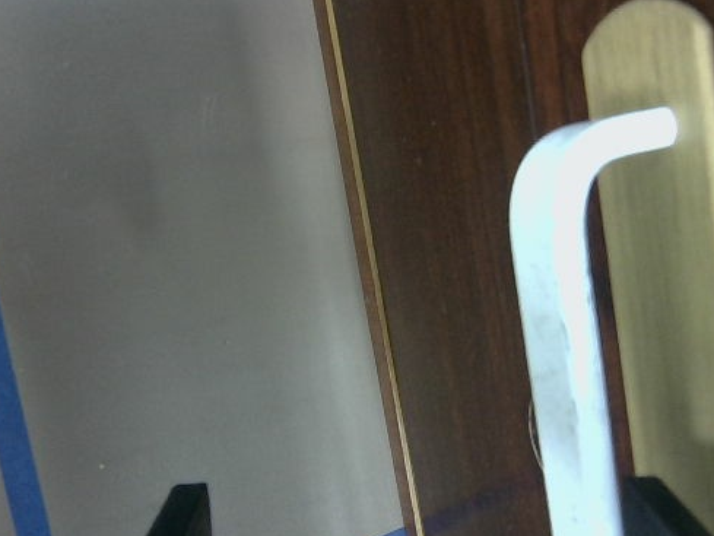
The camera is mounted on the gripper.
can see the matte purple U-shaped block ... no
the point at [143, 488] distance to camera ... 0.245 m
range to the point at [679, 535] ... 0.121 m
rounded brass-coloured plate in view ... yes
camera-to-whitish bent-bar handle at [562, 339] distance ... 0.123 m
